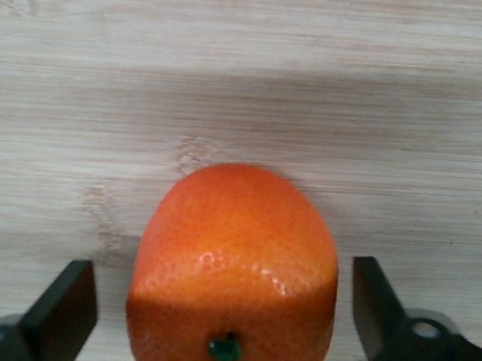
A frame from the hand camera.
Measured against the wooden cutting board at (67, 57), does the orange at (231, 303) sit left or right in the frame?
right
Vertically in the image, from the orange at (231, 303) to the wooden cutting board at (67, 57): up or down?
up
